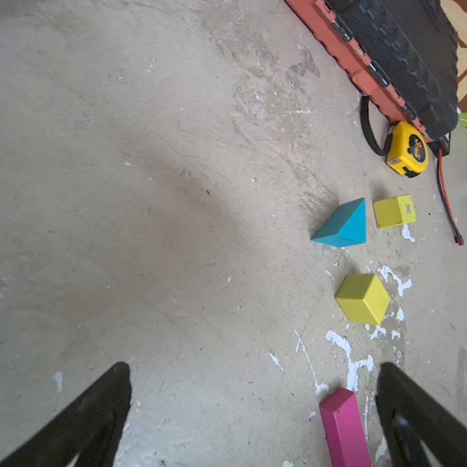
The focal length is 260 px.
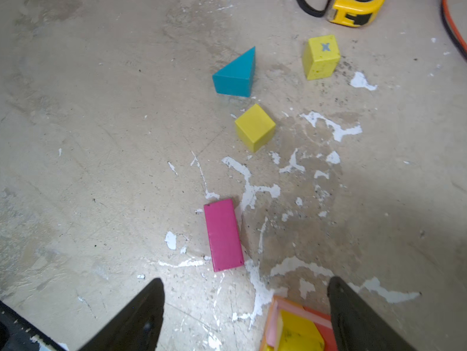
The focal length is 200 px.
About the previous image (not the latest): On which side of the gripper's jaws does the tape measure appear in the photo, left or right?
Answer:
right
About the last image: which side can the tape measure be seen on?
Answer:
right
